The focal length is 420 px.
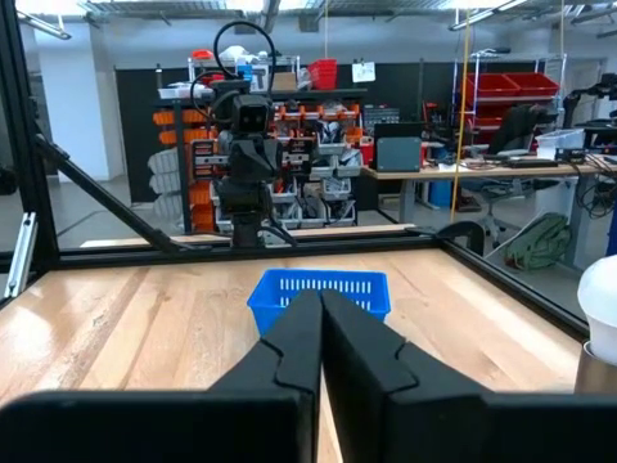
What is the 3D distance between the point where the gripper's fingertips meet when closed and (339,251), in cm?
66.0

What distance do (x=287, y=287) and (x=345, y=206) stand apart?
1.839 meters

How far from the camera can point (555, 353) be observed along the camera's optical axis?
452 mm

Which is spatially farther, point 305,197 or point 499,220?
point 499,220

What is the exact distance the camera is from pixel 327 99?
223.0cm

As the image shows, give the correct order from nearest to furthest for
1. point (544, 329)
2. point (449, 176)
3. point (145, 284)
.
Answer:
1. point (544, 329)
2. point (145, 284)
3. point (449, 176)

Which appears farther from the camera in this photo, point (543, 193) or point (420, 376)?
point (543, 193)

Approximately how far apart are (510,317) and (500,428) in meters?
0.550

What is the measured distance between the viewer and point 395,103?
14.004 ft

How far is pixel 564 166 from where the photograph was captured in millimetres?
2401

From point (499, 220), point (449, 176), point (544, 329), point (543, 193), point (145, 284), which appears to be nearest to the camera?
point (544, 329)

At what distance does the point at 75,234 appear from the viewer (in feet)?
10.435

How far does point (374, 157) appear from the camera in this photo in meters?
2.269

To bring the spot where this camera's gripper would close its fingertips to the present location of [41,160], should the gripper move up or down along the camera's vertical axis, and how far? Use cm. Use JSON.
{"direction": "up", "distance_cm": 14.0}

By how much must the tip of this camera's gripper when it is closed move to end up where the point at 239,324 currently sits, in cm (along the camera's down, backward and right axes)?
(9.7, -40.5, -8.9)

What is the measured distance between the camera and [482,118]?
12.327 feet

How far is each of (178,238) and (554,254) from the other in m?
2.666

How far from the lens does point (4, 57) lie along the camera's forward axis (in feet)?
1.990

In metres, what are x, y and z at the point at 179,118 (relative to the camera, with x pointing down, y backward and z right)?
(-0.684, -2.479, -0.788)

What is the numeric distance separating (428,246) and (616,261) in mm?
492

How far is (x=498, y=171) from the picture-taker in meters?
2.290

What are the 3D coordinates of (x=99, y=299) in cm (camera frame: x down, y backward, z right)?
(9.9, -58.6, -30.6)

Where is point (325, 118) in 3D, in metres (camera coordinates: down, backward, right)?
(-0.600, -2.239, 0.088)

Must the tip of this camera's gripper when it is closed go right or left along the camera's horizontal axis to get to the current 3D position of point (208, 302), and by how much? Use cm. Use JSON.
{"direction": "left", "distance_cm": 14.1}

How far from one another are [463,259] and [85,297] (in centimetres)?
60.4

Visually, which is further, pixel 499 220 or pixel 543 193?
pixel 499 220

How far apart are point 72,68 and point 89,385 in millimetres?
4916
